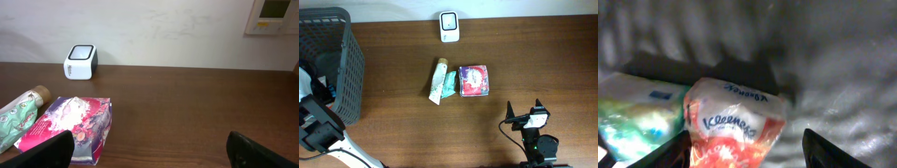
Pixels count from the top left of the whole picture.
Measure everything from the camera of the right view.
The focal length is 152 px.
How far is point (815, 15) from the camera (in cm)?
6.9
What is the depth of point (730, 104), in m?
0.076
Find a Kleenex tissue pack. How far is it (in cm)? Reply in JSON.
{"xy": [736, 128], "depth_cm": 7.7}
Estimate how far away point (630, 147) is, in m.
0.091
